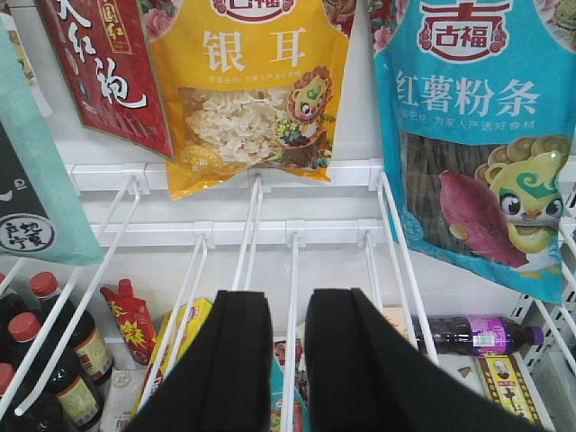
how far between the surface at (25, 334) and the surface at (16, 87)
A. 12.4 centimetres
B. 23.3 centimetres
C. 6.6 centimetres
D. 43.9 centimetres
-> D. 43.9 centimetres
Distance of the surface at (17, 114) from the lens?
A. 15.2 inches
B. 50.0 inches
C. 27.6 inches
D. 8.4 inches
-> D. 8.4 inches
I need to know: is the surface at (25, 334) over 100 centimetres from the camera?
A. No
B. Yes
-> A. No
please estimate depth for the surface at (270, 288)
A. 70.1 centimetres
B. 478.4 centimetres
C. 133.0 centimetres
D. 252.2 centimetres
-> A. 70.1 centimetres
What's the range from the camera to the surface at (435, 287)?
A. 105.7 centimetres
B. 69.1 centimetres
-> B. 69.1 centimetres
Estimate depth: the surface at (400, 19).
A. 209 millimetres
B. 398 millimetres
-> B. 398 millimetres
